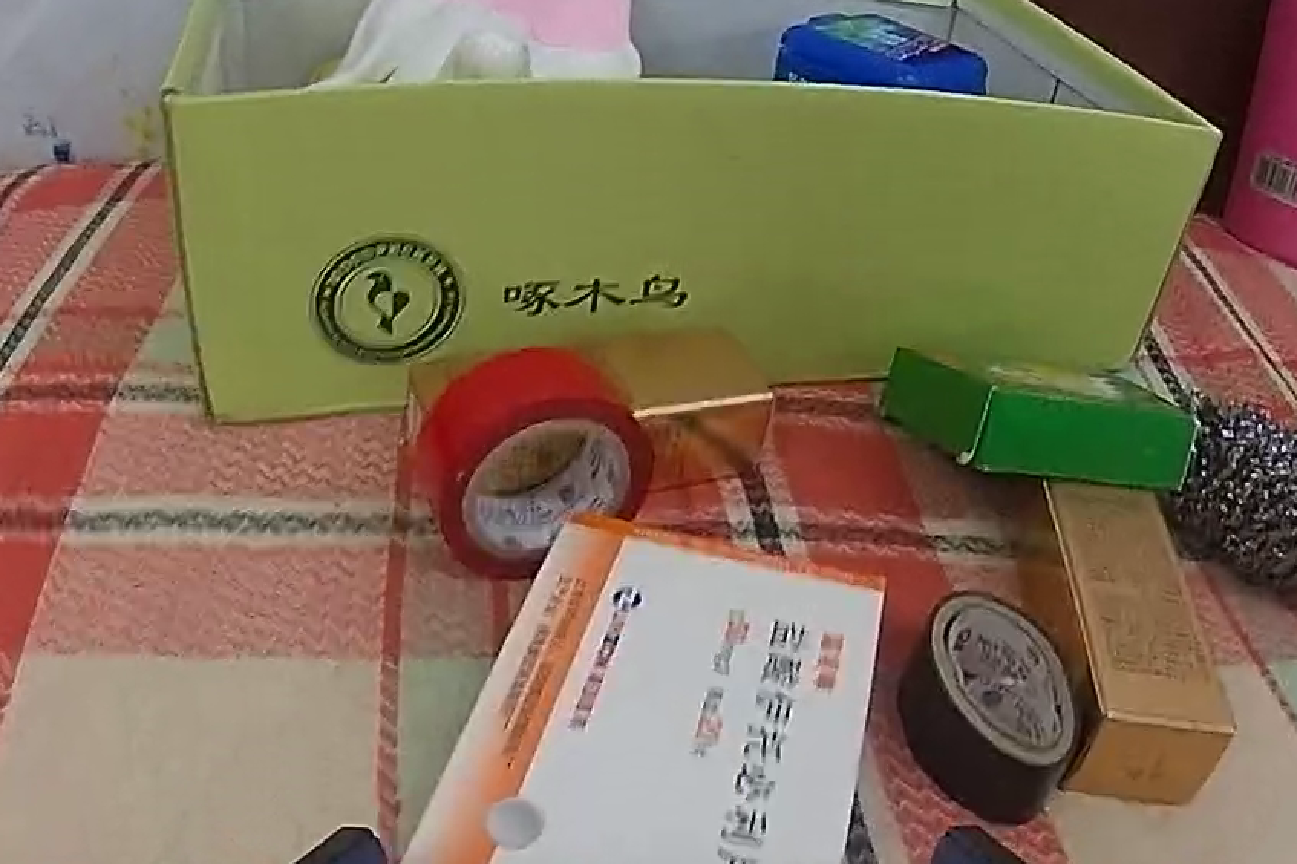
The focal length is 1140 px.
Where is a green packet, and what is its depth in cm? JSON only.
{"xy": [1043, 422], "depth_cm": 25.1}
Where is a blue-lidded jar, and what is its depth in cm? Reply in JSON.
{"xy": [882, 54], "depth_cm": 32.6}
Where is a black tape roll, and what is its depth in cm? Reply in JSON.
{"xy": [989, 705], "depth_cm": 20.5}
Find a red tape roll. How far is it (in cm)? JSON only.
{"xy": [538, 460], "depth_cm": 22.8}
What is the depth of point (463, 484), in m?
0.218
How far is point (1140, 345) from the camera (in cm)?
33.4
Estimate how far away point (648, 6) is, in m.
0.365
